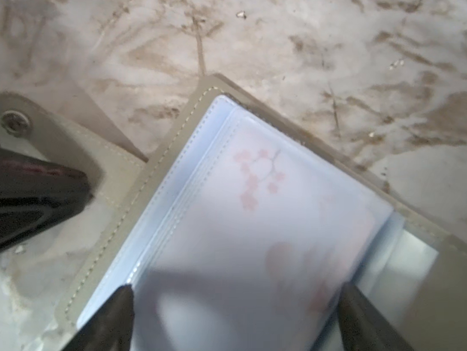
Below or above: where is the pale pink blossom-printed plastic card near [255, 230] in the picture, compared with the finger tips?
Above
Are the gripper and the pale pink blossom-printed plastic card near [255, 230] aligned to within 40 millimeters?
Yes
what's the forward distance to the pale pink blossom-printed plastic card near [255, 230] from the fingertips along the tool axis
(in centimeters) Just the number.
1.2
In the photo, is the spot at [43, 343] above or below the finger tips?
Below
